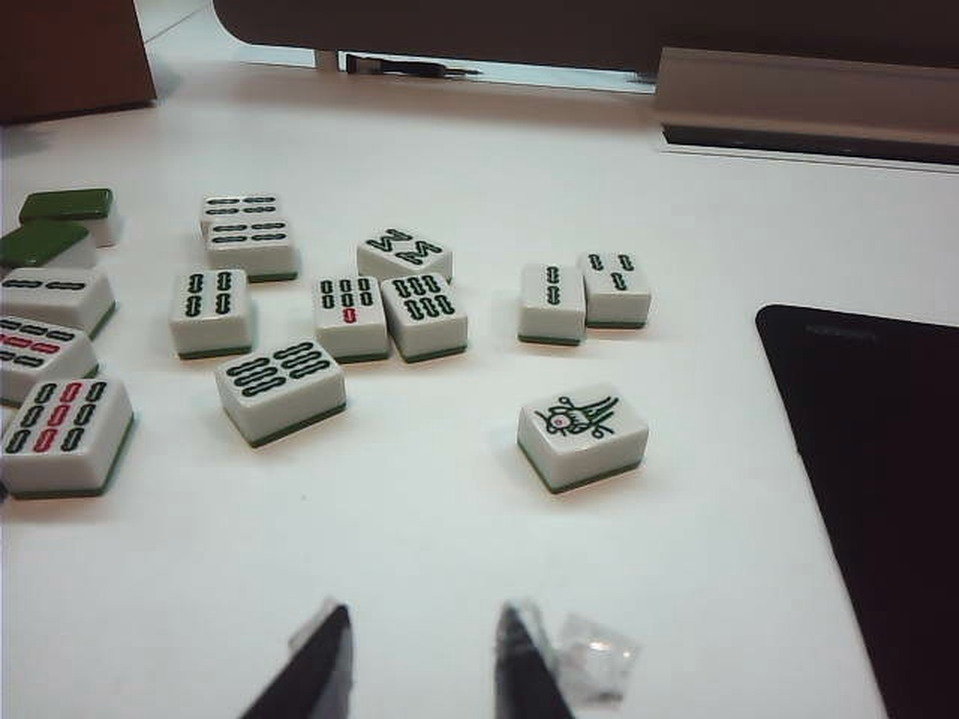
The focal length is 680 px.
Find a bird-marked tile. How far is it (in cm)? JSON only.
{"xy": [583, 435], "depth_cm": 26.4}
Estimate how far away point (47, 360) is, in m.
0.28
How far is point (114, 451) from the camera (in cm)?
26.2
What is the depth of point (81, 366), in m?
0.29
